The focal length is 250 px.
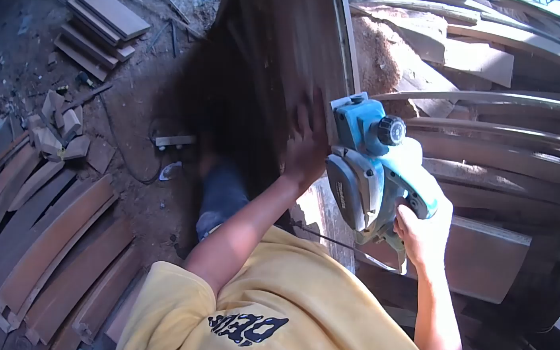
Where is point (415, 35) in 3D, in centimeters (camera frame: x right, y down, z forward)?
(60.3, -67.0, 88.3)

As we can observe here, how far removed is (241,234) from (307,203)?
322 millimetres

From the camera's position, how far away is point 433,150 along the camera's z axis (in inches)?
40.79

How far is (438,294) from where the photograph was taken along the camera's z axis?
0.279 meters

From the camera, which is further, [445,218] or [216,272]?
[216,272]

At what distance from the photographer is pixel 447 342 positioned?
10.50 inches

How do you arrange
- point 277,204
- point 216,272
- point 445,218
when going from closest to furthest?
point 445,218
point 216,272
point 277,204

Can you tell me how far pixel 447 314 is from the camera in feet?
0.932

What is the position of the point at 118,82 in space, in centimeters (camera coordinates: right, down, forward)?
(-79.6, -46.4, 95.2)

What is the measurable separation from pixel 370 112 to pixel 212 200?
0.439 meters

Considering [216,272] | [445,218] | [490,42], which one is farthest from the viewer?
[490,42]

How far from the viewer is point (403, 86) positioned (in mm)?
984

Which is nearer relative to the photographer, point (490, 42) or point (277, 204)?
point (277, 204)

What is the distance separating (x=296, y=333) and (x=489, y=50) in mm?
1238

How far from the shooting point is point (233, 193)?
62.7cm

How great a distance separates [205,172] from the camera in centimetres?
84.5

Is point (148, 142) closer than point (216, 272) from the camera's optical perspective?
No

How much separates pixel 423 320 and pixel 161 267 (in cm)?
42.0

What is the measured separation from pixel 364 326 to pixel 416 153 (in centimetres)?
26.2

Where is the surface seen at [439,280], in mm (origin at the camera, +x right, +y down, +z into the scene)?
(236, 155, 283)

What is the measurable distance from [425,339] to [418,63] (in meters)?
1.075

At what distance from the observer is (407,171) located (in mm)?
304

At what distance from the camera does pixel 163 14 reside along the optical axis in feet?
2.983
